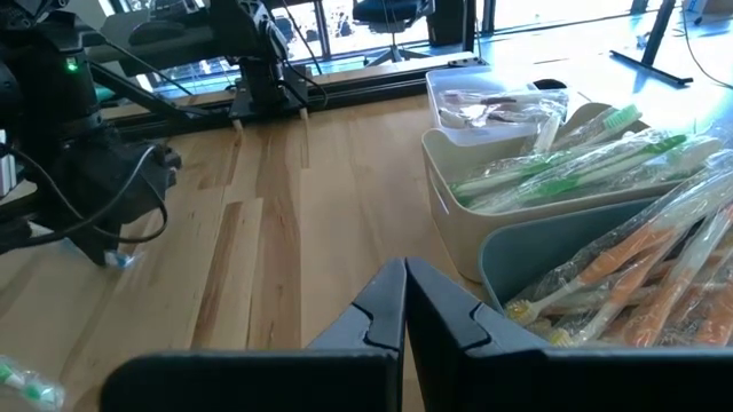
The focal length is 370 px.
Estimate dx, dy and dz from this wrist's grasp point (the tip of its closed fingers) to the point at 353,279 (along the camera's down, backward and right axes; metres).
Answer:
(0.047, -0.218, -0.029)

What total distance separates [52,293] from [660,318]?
1.584 ft

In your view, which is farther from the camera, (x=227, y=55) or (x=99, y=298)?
(x=227, y=55)

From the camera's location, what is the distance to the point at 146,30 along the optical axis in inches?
33.45

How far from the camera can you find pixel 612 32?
327.5 centimetres

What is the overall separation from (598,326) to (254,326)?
0.24m

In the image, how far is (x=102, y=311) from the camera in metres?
0.33

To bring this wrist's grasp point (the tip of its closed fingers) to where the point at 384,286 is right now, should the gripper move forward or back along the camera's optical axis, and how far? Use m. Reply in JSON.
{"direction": "back", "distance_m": 0.026}

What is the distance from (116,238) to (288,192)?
175mm

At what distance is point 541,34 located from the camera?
3.43 meters

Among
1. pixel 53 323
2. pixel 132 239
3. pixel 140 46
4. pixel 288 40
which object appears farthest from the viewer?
pixel 140 46

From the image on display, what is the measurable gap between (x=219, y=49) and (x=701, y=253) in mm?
577

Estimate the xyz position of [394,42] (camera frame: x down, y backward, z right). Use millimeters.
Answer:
(-1386, -3171, 173)

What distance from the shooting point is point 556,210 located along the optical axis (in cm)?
24.8

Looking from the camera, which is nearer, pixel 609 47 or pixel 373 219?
pixel 373 219

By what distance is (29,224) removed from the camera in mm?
288

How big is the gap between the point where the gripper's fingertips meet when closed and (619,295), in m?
0.18

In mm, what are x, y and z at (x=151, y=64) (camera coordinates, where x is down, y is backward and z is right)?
(-318, -834, -502)

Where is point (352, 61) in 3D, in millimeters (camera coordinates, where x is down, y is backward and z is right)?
(-1291, -3331, -197)

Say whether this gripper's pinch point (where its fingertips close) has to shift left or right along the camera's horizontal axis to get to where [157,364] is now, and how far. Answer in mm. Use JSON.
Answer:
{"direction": "left", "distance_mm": 31}

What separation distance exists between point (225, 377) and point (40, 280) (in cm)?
45.8

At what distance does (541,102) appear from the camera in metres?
0.39

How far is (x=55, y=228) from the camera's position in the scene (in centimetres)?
30.7

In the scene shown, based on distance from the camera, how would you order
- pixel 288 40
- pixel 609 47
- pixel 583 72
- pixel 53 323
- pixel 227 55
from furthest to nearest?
pixel 609 47
pixel 583 72
pixel 288 40
pixel 227 55
pixel 53 323

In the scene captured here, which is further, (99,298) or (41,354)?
(99,298)

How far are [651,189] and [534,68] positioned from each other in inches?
118.26

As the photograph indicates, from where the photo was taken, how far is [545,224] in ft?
0.80
